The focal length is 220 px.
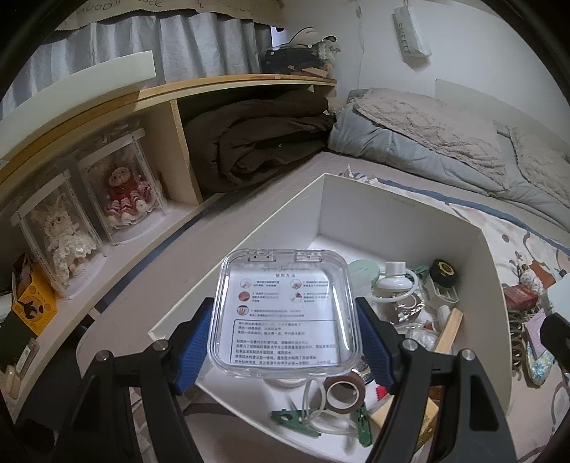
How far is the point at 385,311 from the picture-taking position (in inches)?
9.60

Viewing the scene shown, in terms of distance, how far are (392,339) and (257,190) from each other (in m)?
0.527

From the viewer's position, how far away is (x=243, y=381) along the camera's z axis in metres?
0.190

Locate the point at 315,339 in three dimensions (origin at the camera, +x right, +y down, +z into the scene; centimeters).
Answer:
(1.6, 4.6, 9.8)

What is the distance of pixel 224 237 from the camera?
1.358 ft

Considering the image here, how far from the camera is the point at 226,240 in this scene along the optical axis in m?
0.404

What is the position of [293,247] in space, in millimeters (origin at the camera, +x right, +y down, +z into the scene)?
(15, 4, 301)

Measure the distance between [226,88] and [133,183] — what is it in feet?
1.017

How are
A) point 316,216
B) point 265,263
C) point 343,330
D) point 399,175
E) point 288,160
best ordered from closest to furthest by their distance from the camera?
point 343,330
point 265,263
point 316,216
point 288,160
point 399,175

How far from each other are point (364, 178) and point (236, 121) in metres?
0.323

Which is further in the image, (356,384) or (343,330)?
(356,384)

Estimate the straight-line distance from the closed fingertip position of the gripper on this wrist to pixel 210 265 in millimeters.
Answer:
255

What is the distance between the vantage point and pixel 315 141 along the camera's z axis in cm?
70.3

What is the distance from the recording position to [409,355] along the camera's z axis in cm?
6.4

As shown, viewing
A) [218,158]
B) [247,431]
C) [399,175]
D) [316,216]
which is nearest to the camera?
[247,431]

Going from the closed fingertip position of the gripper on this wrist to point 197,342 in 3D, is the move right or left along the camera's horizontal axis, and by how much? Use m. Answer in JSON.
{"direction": "left", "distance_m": 0.037}

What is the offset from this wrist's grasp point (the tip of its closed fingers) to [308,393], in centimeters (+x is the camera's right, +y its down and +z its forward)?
(2.4, 10.2, 3.7)

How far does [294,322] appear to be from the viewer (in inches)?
4.15

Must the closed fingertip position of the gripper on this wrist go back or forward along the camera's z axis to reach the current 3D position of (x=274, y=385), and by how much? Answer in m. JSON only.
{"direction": "forward", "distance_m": 0.056}

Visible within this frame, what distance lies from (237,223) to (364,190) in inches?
10.31

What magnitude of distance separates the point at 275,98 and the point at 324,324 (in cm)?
74.5

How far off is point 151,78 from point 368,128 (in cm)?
69.1

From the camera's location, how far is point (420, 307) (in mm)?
227

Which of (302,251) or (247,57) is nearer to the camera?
(302,251)

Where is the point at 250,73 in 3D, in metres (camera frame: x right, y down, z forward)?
(-0.157, -0.827, 0.814)

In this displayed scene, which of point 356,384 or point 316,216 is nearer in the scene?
point 356,384

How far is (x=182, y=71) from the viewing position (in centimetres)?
53.9
